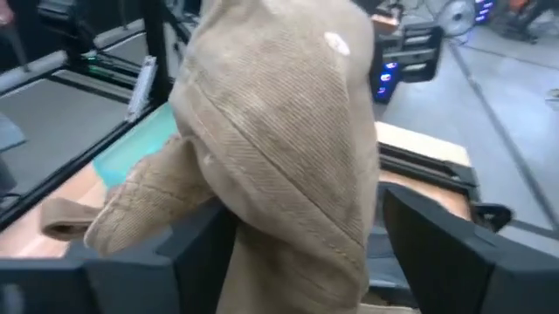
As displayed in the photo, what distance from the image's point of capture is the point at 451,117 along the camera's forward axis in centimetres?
256.8

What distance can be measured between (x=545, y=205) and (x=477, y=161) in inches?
18.68

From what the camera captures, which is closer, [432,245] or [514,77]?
[432,245]

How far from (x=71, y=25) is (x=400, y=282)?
0.82m

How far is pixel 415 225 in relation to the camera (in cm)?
8.4

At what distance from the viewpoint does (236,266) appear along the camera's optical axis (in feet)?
0.35

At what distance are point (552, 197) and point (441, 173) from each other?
205.6cm

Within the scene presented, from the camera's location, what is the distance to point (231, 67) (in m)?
0.09

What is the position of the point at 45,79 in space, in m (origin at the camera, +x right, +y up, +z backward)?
(-1.635, 0.524, -1.964)

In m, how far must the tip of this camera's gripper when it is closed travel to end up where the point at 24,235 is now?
0.48

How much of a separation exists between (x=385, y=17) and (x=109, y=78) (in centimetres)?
139.9

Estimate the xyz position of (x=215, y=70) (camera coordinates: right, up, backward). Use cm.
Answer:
(-2.0, 2.6, -8.7)

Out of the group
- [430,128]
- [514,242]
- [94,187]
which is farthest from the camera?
[430,128]

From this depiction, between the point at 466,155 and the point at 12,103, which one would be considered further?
the point at 12,103

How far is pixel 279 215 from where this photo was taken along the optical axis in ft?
0.27

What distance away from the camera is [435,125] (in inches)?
95.63

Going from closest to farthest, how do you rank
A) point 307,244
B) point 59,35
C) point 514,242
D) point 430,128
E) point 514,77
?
point 514,242, point 307,244, point 59,35, point 430,128, point 514,77

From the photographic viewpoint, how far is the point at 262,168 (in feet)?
0.26

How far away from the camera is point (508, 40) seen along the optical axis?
436.5 cm

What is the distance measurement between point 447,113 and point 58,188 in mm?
2904

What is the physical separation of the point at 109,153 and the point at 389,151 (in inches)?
22.30

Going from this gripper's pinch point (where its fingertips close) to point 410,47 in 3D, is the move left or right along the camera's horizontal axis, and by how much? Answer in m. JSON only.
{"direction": "right", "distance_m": 0.119}

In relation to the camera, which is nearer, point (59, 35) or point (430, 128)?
point (59, 35)

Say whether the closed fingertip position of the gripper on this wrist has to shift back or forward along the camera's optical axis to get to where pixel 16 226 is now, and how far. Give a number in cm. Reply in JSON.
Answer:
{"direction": "forward", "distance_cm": 29.7}

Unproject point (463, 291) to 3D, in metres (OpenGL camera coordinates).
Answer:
(0.044, -0.032, -0.066)

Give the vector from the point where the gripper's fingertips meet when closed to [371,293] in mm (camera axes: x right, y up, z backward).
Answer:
(103, -152, -236)

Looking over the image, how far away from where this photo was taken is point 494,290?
5.8cm
